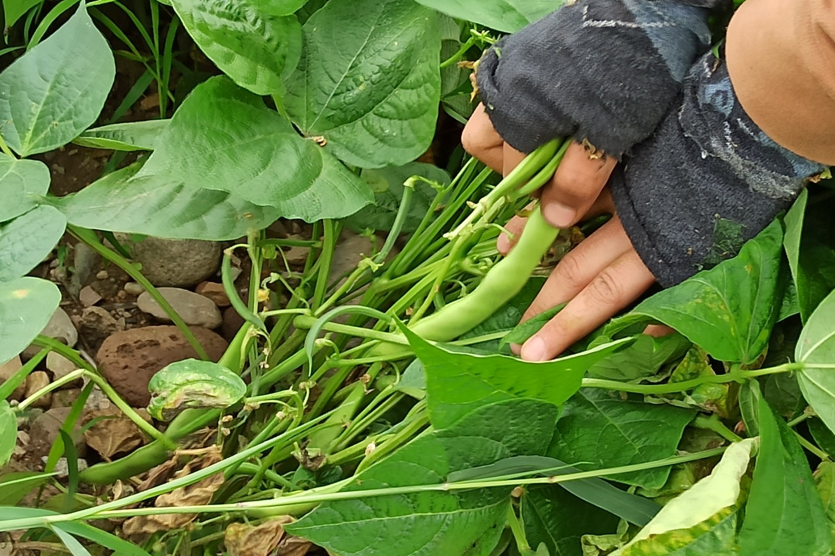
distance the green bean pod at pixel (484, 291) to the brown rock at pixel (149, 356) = 22.8 centimetres.
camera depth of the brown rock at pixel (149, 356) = 61.6 centimetres.
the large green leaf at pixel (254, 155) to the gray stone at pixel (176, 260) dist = 20.1 centimetres.
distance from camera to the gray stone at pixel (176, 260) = 67.5 centimetres.
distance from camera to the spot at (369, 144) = 52.7 centimetres.
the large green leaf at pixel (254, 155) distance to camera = 49.8 centimetres.
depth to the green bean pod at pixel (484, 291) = 49.3 centimetres.
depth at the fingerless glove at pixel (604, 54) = 45.7 centimetres.
